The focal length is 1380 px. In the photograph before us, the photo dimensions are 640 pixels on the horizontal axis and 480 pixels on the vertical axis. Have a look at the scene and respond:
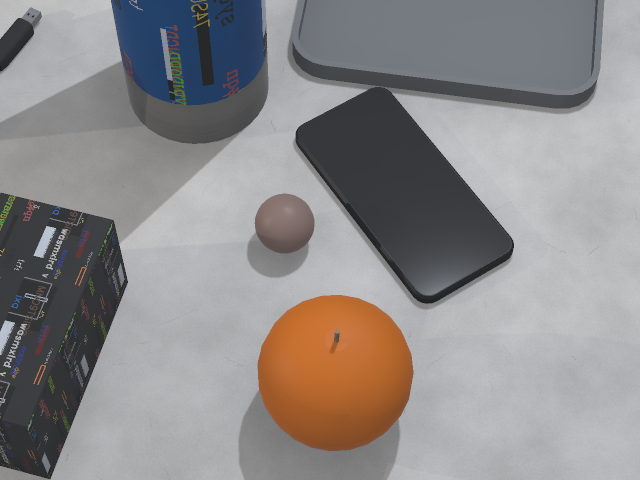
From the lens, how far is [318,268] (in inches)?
31.50

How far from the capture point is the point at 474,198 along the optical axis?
2.676 ft

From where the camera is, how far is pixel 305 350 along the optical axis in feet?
2.271

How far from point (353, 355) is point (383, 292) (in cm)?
10.8

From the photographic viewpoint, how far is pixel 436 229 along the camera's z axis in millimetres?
805

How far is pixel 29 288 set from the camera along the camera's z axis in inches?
28.03

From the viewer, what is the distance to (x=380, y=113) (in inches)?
33.32

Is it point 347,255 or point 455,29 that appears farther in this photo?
point 455,29

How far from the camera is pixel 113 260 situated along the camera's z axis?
2.469 feet

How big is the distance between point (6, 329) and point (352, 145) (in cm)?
24.6

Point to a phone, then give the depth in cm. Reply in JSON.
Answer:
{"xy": [404, 194], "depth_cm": 81.7}

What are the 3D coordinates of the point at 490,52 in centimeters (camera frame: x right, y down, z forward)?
(10.8, -11.9, 87.8)

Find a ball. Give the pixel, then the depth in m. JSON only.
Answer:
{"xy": [284, 223], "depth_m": 0.778}

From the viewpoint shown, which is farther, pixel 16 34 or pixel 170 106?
pixel 16 34

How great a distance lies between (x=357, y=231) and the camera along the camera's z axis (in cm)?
81.3

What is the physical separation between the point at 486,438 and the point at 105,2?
0.380 meters

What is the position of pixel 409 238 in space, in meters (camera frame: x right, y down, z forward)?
(0.052, -0.001, 0.801)

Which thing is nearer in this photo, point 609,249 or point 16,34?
point 609,249

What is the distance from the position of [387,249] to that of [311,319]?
4.35 inches
